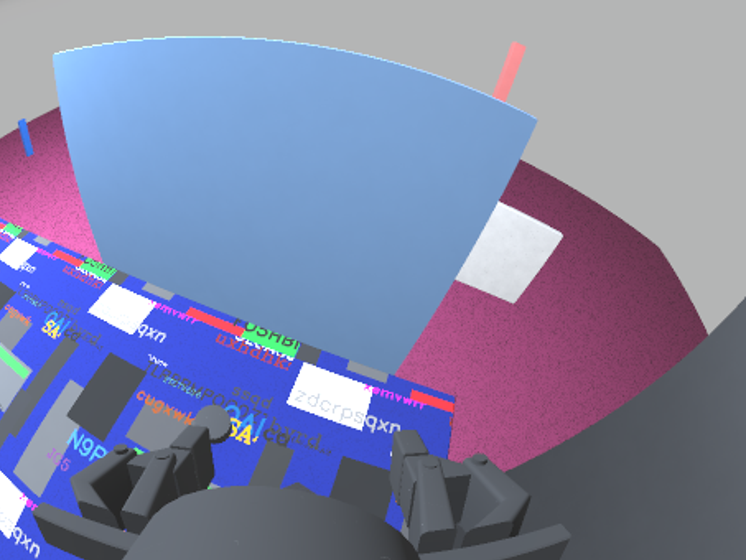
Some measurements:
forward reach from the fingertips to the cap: 7.9 inches
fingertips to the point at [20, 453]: 13.6 inches to the left / 5.0 inches down / 4.9 inches forward
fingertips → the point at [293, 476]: 9.4 inches
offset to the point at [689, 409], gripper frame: 16.7 inches to the right / 2.8 inches down / 3.8 inches forward
